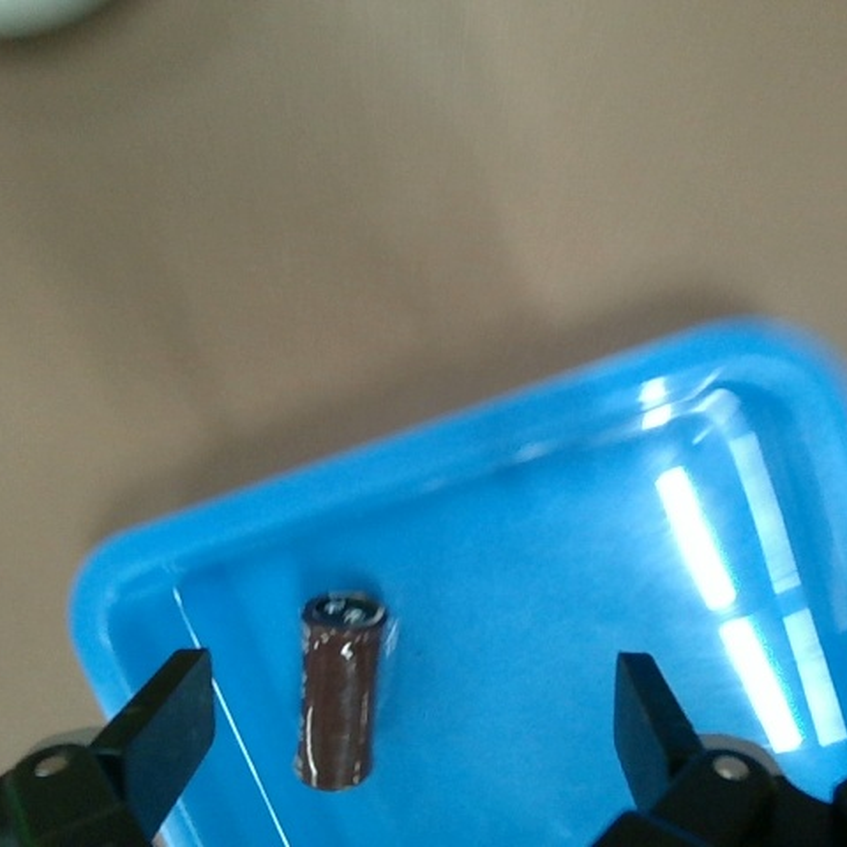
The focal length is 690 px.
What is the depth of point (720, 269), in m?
0.22
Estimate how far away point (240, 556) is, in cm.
25.3
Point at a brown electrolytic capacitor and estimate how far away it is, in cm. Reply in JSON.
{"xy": [343, 687], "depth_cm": 22.8}
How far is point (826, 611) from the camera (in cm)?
22.4
